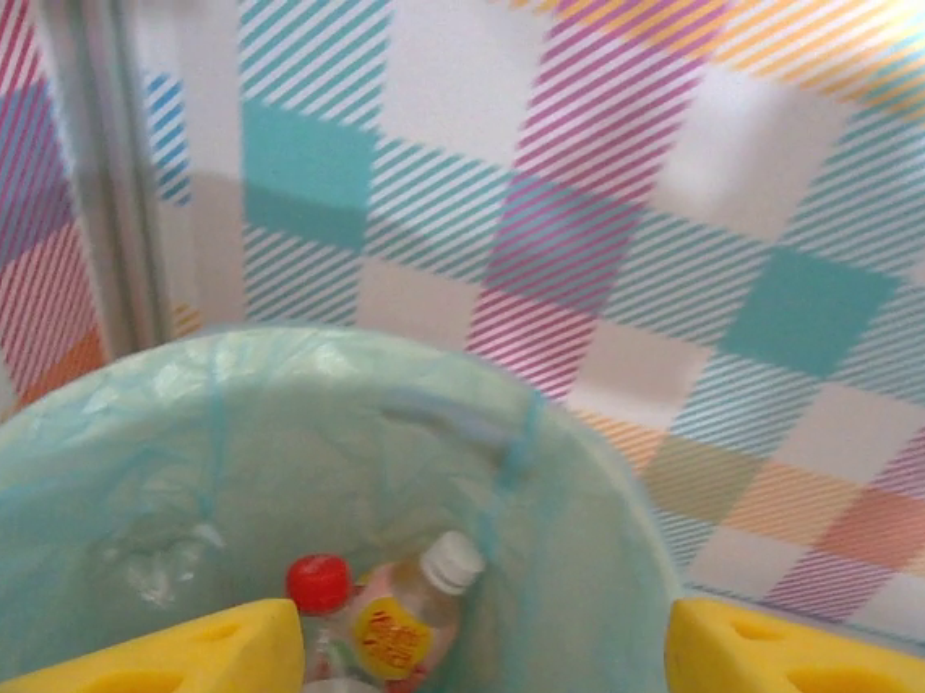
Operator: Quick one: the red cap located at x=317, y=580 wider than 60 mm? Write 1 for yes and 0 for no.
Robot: 0
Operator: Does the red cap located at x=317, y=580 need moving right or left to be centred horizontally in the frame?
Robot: right
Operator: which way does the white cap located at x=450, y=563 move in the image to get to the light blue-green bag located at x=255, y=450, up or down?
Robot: up
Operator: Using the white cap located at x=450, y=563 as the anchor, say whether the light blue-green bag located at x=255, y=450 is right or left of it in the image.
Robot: left
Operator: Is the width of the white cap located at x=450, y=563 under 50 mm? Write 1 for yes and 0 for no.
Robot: 1
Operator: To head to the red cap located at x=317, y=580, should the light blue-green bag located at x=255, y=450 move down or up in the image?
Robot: down
